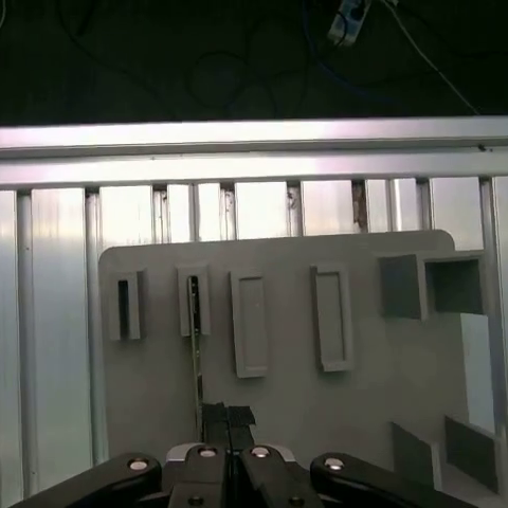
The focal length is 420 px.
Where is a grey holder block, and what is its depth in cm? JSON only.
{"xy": [331, 311], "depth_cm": 23.1}
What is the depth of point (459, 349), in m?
0.24
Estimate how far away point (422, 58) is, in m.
1.12
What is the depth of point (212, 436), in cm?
14.0
